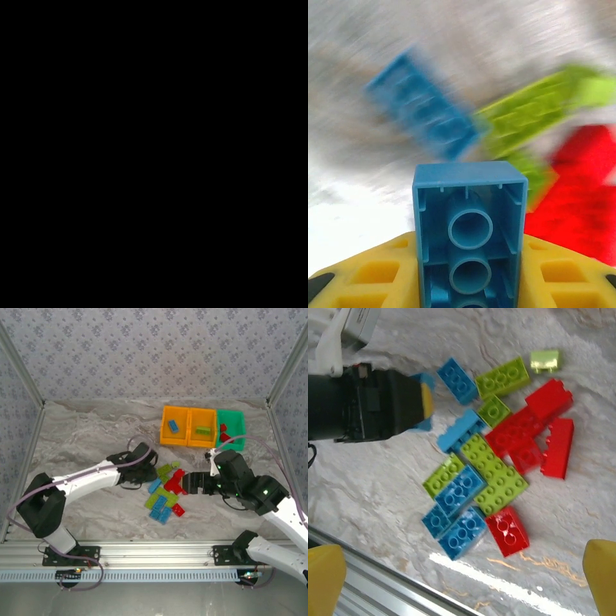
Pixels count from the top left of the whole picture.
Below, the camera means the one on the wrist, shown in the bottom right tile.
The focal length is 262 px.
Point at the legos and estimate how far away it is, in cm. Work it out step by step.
Pixel: (493, 462)
Edge pixels: (461, 448), (509, 502)
Size in the image = sqrt((509 - 461)**2 + (502 - 448)**2) = 72 px
Real size ~ 9.2 cm
Distance = focal length * real size / size in the image = 262 * 9.2 / 72 = 33.5 cm
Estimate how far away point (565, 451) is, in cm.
26.8
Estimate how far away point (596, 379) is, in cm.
29.7
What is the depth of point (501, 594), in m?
0.301
